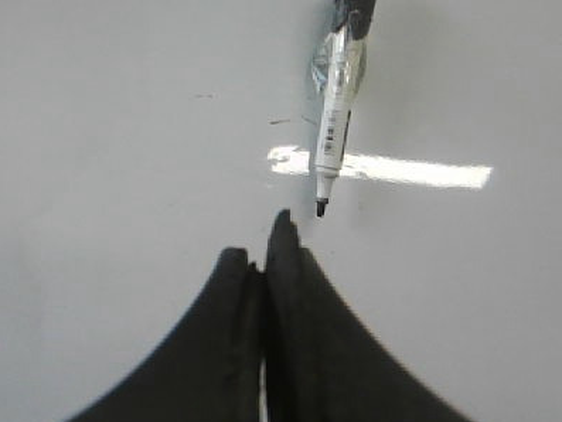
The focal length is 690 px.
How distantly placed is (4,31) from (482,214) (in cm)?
28.4

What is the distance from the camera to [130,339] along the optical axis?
38.0cm

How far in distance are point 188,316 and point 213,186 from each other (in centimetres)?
28.4

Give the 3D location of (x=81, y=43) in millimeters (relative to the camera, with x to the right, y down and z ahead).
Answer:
(-111, -93, 376)

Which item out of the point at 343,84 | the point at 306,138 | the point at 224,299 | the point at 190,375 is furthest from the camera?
the point at 306,138

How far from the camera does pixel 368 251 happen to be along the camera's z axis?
0.39 meters

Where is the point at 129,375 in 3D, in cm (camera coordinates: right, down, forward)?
(-1.7, 1.9, 8.2)

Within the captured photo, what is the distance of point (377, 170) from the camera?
0.39 meters

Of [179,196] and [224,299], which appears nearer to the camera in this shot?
[224,299]

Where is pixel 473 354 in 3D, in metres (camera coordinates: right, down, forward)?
(0.105, 0.078, 0.395)

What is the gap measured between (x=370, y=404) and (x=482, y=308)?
1.110ft

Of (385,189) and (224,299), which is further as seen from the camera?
(385,189)

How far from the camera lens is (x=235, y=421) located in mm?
71

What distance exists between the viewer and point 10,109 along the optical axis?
1.224ft

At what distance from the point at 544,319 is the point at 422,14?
7.23 inches

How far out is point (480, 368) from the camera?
39.5cm

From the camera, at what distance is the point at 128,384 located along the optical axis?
0.08m

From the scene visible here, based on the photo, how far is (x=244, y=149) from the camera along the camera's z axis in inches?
15.14

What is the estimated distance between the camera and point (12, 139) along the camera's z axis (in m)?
0.37

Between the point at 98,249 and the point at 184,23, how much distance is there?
13.3 cm

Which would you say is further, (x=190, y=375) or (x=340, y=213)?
(x=340, y=213)

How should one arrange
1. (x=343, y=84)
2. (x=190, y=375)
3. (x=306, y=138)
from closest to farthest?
(x=190, y=375) < (x=343, y=84) < (x=306, y=138)

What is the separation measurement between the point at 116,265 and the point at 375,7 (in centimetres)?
20.5
